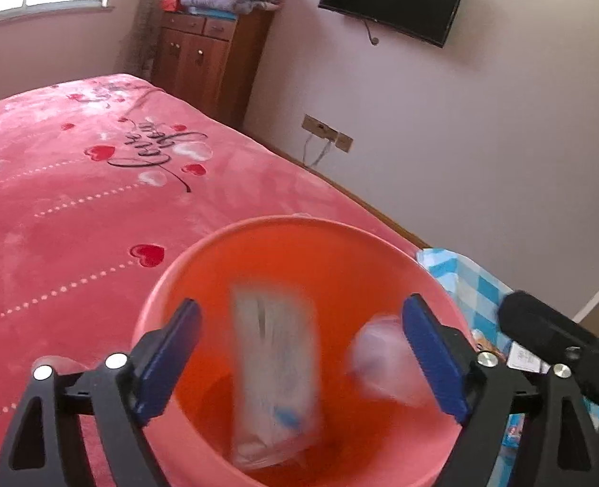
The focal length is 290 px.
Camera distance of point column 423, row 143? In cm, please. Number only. 134.6
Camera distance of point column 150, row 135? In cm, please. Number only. 70.8
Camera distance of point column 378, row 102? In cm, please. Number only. 138.7
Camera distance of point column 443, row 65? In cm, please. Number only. 109.9
